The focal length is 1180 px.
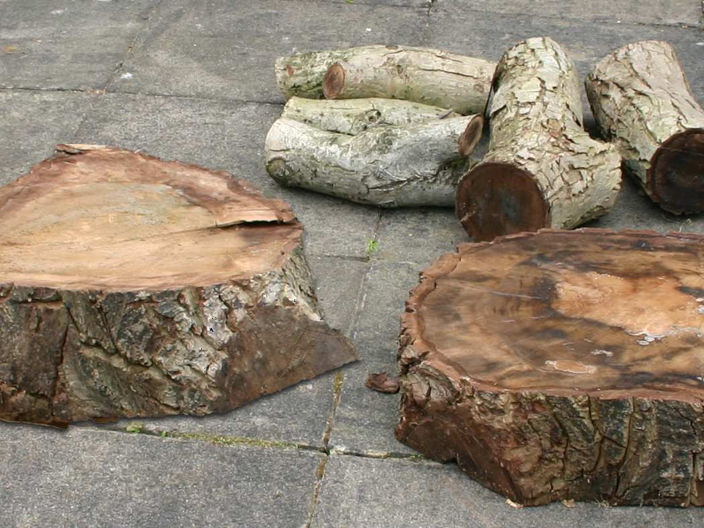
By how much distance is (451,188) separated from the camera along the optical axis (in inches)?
187

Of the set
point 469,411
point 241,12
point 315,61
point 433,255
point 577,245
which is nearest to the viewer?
point 469,411

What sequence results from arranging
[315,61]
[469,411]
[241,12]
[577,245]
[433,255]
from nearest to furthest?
[469,411] → [577,245] → [433,255] → [315,61] → [241,12]

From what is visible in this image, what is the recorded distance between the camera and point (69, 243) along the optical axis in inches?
144

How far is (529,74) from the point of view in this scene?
499 cm

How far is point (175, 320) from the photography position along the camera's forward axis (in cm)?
341

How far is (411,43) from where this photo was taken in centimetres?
653

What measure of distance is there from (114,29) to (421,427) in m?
4.05

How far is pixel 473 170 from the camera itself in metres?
4.35

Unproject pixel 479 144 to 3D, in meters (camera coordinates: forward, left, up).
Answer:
(5.38, -0.58, 0.55)

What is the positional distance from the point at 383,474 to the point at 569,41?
152 inches

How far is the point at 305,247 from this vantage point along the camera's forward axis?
461 centimetres

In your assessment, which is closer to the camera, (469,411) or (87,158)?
(469,411)

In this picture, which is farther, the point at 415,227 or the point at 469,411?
the point at 415,227

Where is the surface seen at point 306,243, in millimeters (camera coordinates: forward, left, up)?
(4656, 181, 79)

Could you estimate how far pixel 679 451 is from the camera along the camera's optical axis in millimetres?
3131

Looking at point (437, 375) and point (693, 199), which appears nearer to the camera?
point (437, 375)

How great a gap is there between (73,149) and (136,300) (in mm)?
1063

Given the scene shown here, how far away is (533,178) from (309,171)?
41.3 inches

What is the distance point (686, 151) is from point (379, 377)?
1704mm

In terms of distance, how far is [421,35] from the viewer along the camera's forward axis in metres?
6.65

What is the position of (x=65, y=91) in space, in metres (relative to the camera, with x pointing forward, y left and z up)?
(5.89, 1.43, 0.86)

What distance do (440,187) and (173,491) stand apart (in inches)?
75.4
